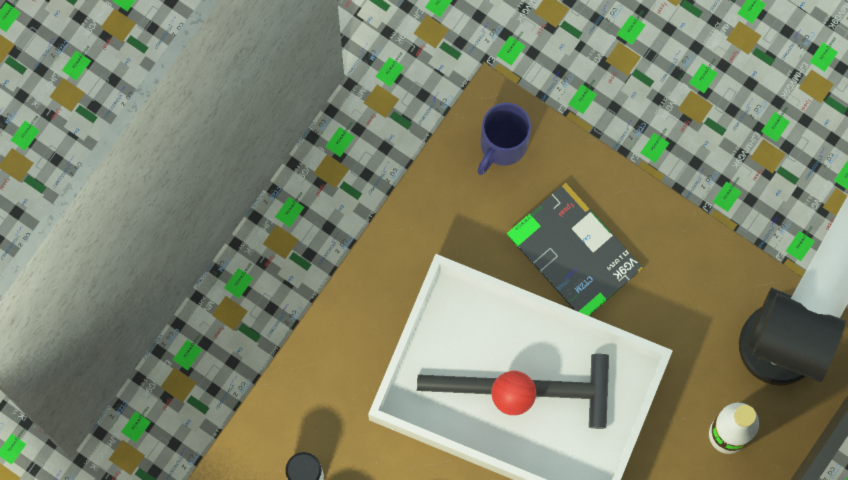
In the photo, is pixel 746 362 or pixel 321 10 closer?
pixel 746 362

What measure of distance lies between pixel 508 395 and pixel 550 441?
123 millimetres

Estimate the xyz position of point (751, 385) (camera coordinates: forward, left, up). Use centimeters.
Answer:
(468.9, -49.2, -21.9)

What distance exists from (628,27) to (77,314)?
4.497 feet

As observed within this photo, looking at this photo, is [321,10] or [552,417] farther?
[321,10]

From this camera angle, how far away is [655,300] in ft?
15.46

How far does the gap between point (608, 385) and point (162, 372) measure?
113.7 centimetres

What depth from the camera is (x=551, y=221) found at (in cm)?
471.7

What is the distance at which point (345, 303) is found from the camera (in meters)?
4.71

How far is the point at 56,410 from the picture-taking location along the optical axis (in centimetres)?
509.8

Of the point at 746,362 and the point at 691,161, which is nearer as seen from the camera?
the point at 746,362

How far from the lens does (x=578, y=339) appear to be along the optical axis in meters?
4.70

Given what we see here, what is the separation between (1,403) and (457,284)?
117.0 centimetres

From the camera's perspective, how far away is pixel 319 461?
178.59 inches

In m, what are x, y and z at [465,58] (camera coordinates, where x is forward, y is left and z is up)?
(5.649, -0.075, 0.329)

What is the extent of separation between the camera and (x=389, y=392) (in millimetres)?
4681

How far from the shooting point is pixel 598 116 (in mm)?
5631
